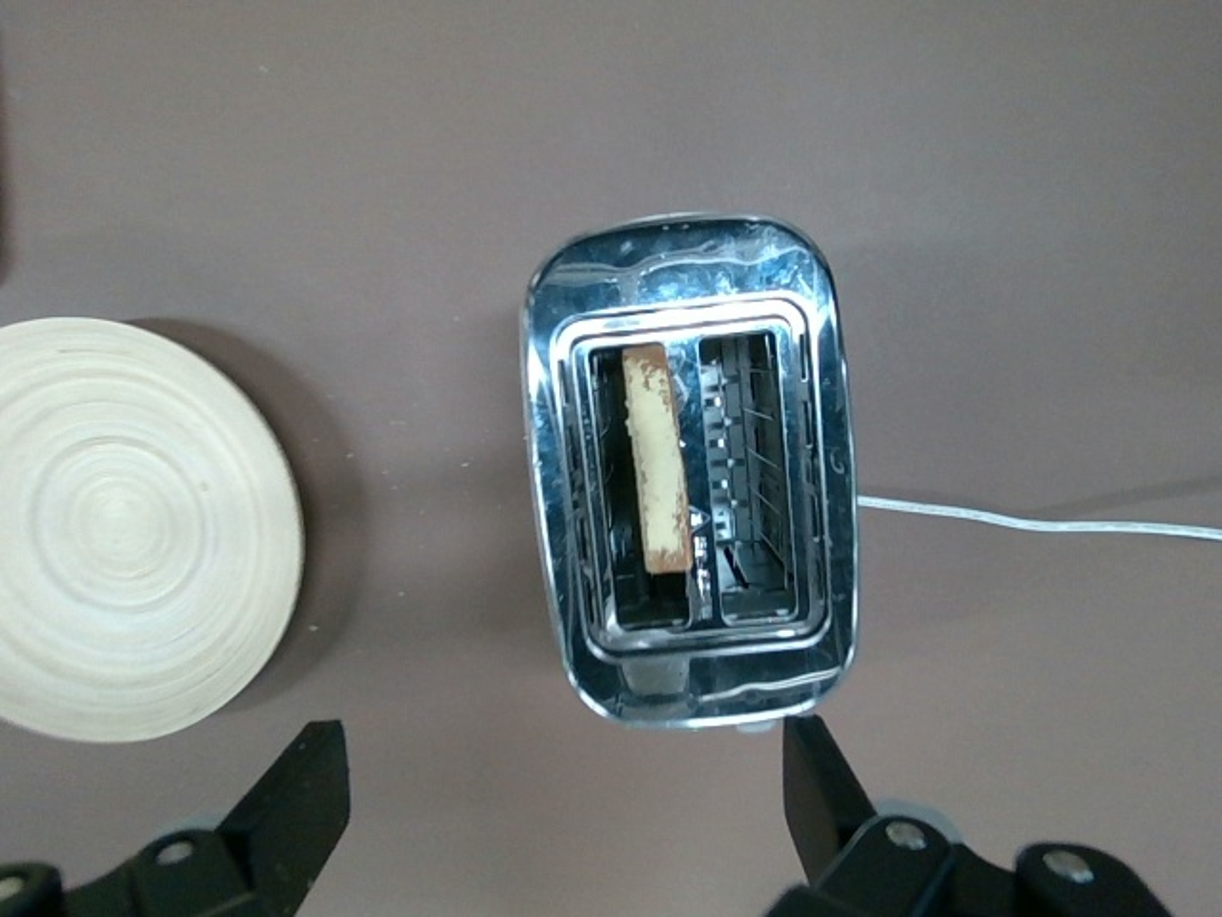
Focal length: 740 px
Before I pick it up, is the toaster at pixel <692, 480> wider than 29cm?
no
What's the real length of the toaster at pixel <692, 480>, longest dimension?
24.9cm
